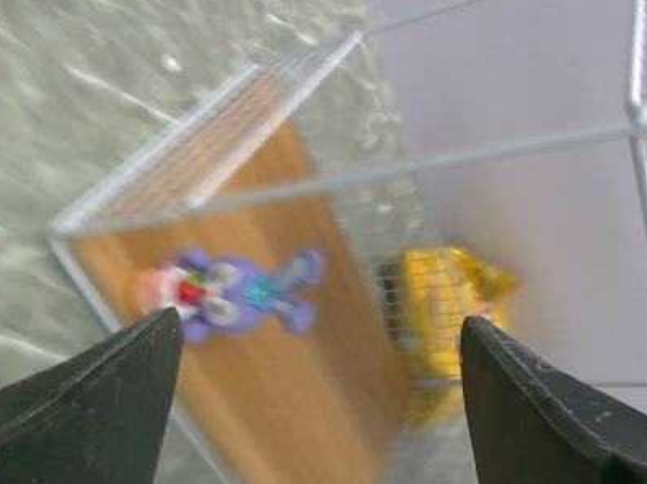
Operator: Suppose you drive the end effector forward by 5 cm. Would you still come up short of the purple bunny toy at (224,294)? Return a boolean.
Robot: true
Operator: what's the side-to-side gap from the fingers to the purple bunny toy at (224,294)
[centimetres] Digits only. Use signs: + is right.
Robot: -5.0
